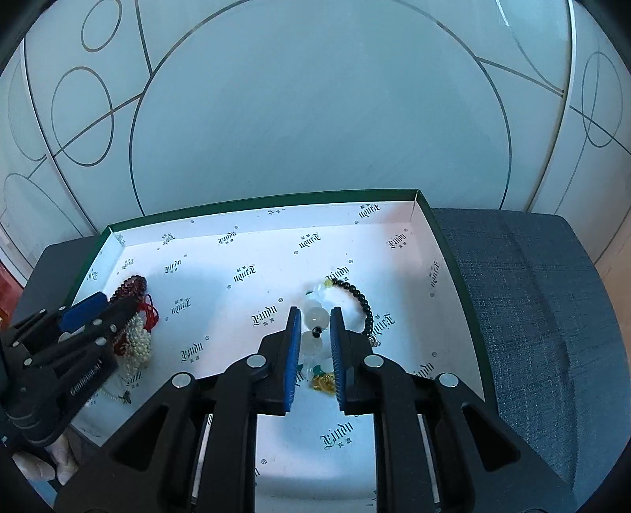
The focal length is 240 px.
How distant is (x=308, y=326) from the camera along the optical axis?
123 millimetres

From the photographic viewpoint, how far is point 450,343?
0.128m

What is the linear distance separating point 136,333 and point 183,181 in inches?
7.24

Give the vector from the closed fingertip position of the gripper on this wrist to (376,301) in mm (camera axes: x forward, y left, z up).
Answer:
(30, -40, 5)

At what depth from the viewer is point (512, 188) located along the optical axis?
23.4cm

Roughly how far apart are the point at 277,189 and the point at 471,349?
0.771 feet

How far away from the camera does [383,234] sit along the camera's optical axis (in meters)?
0.198

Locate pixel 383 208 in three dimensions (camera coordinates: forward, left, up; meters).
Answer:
(0.195, -0.057, 0.039)

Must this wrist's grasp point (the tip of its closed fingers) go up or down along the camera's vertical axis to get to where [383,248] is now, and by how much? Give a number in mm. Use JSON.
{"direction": "up", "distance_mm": 42}

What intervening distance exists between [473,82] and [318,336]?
0.257m

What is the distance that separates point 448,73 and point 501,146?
4.35 inches

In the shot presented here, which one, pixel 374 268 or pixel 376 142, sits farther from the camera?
pixel 376 142

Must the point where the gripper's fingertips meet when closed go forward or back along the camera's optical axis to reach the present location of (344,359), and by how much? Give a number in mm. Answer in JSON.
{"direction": "back", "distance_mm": 48}

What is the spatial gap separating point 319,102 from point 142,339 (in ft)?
0.798

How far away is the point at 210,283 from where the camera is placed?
183 millimetres

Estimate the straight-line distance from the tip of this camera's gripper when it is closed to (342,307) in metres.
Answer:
0.032

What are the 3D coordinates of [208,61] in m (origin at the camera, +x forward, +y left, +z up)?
(0.149, 0.096, 0.173)

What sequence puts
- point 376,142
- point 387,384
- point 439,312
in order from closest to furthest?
point 387,384, point 439,312, point 376,142

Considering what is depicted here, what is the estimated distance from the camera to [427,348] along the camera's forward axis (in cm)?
13.3

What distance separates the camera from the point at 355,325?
5.83 inches

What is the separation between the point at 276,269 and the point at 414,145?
181 mm

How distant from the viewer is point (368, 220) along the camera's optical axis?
0.667 ft

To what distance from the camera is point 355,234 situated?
201 millimetres

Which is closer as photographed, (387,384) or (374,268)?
(387,384)

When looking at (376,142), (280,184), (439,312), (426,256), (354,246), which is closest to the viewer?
(439,312)

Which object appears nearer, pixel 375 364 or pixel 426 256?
pixel 375 364

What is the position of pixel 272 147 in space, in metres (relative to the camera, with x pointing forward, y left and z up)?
(0.221, 0.042, 0.107)
